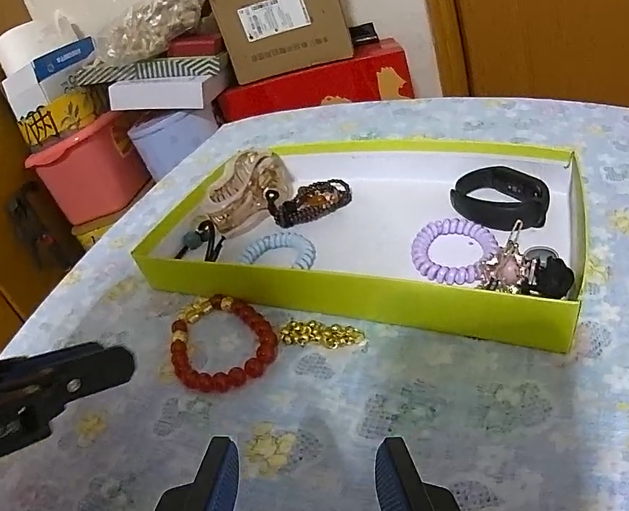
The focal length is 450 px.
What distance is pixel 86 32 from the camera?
3.104 feet

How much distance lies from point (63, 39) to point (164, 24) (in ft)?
1.097

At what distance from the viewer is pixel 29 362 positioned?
0.585 feet

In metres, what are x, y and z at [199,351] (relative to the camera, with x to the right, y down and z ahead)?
(-0.066, 0.054, 0.244)

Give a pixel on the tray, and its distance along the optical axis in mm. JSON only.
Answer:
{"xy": [379, 296], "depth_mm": 213}

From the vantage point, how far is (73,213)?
3.032 feet

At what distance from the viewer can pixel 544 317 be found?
17.3cm

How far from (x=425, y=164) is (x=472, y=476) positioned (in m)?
0.229

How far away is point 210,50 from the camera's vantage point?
2.631ft

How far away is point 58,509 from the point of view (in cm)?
17.6

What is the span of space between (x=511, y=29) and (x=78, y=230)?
110.1cm

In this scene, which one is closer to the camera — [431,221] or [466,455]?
[466,455]

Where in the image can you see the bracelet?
(264,335)

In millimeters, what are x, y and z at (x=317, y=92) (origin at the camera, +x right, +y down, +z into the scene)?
(8, -339, 874)

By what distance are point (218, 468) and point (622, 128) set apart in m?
0.440

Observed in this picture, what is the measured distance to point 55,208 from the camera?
36.10 inches

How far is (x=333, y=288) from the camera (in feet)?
0.731

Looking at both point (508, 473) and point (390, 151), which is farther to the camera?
point (390, 151)

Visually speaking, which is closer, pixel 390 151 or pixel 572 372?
pixel 572 372
